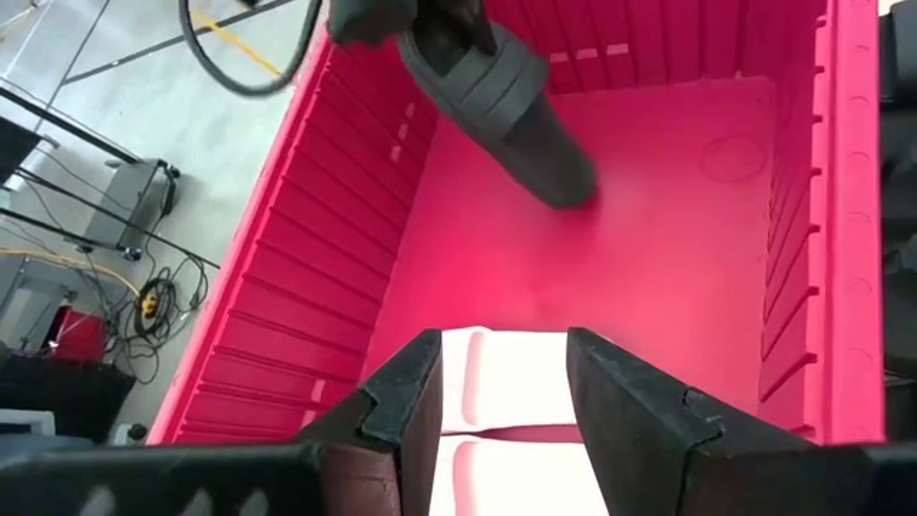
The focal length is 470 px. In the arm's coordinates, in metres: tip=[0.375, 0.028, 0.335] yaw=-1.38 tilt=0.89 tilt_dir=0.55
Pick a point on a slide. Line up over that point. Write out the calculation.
Slide: at (502, 101)
Going straight down, the gripper lands at: (637, 450)
Gap right in the picture: about -0.049 m
Gap up in the picture: about 0.256 m
Picture right, in the arm's axes = (cos(yaw), sin(yaw)) = (cos(-1.38), sin(-1.38)) = (0.190, -0.982)
Picture up, in the arm's axes = (-sin(yaw), cos(yaw)) = (0.982, 0.190)
Move = gap right * picture right + gap up * picture up = -0.049 * (0.190, -0.982) + 0.256 * (0.982, 0.190) = (0.242, 0.097) m
New position = tip + move = (0.375, 0.028) + (0.242, 0.097) = (0.617, 0.125) m
Length of the move = sqrt(0.242^2 + 0.097^2) = 0.261 m
Already lined up (within 0.02 m)? 0.261 >= 0.02, so no
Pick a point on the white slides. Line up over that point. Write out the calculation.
White slides: at (495, 387)
Going straight down, the gripper lands at: (637, 450)
Gap right in the picture: about -0.115 m
Gap up in the picture: about 0.057 m
Picture right, in the arm's axes = (cos(yaw), sin(yaw)) = (cos(-1.38), sin(-1.38)) = (0.190, -0.982)
Picture up, in the arm's axes = (-sin(yaw), cos(yaw)) = (0.982, 0.190)
Move = gap right * picture right + gap up * picture up = -0.115 * (0.190, -0.982) + 0.057 * (0.982, 0.190) = (0.034, 0.124) m
New position = tip + move = (0.375, 0.028) + (0.034, 0.124) = (0.409, 0.152) m
Length of the move = sqrt(0.034^2 + 0.124^2) = 0.129 m
Already lined up (within 0.02 m)? 0.129 >= 0.02, so no
